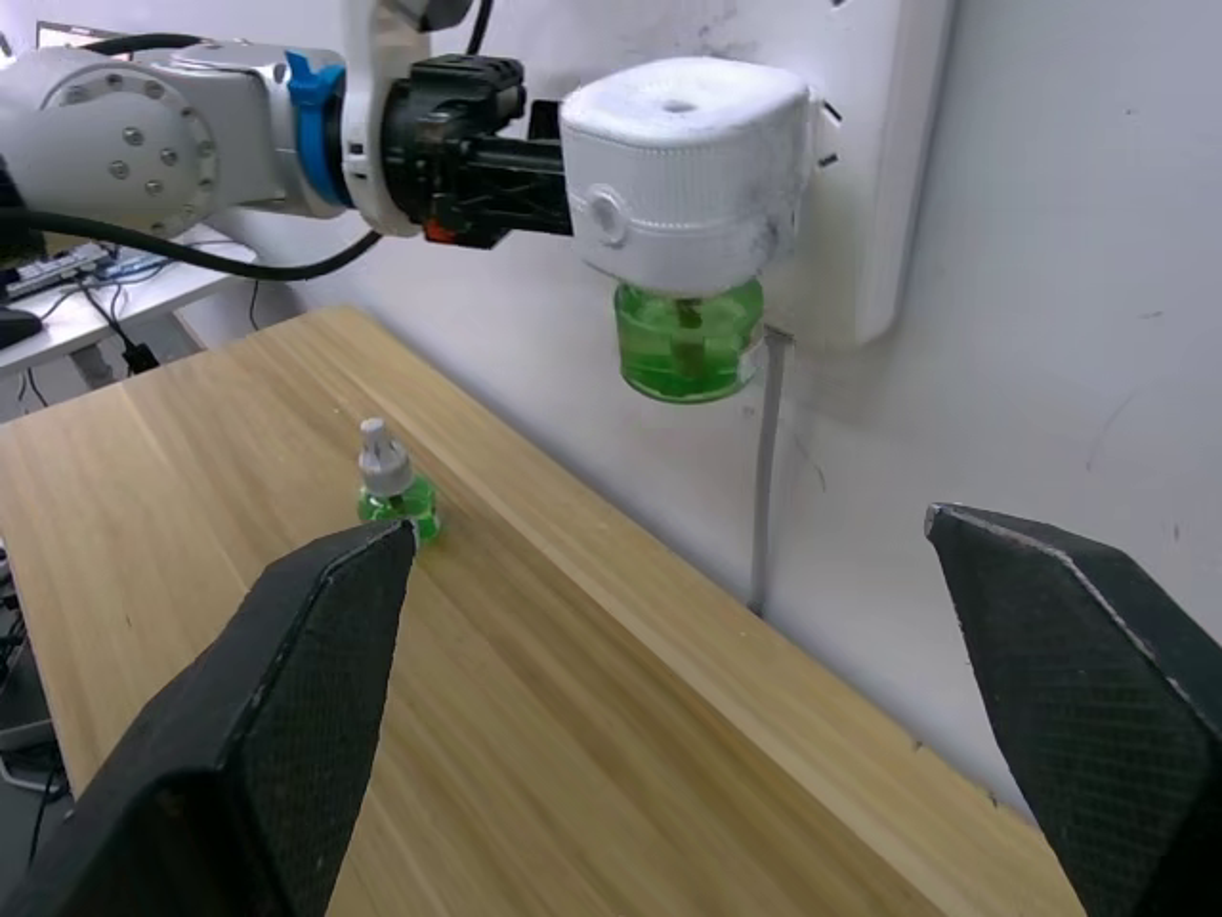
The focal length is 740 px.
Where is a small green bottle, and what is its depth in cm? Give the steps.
Location: (396, 491)
Edges: (362, 479), (429, 482)
Size in pixels = √((429 − 362)² + (482 − 479)²) = 67 px
Physical size ≈ 3.9 cm
Depth = focal length × physical size ÷ size in pixels = 740 × 3.9 ÷ 67 = 43.1 cm
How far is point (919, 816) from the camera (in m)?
0.285
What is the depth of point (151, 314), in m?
0.846
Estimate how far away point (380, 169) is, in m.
0.239
